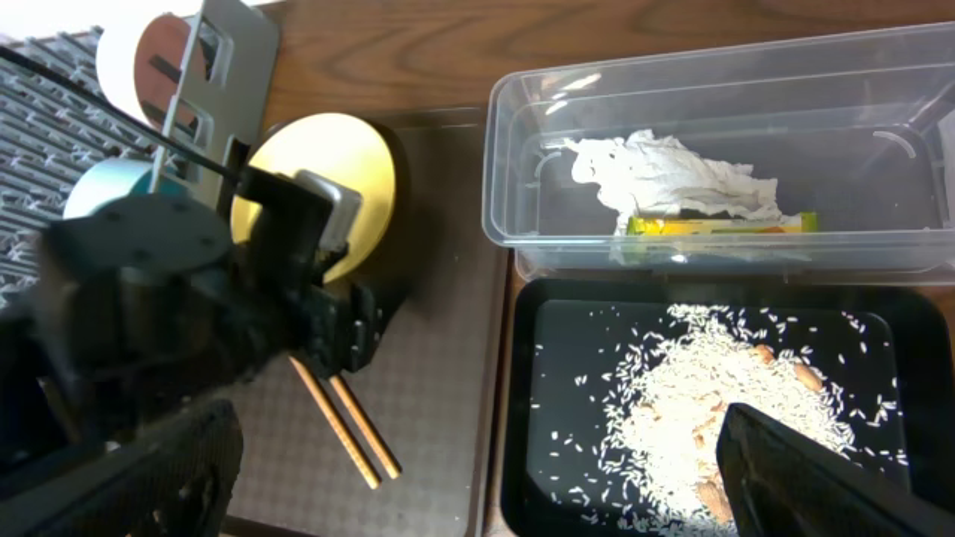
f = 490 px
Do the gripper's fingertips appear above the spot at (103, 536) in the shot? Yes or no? Yes
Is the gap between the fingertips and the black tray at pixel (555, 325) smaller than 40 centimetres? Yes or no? Yes
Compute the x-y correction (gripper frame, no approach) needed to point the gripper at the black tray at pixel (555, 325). Right by 6.5 centimetres, then down by 13.6 centimetres
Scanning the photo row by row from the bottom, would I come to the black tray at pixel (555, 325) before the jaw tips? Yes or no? No
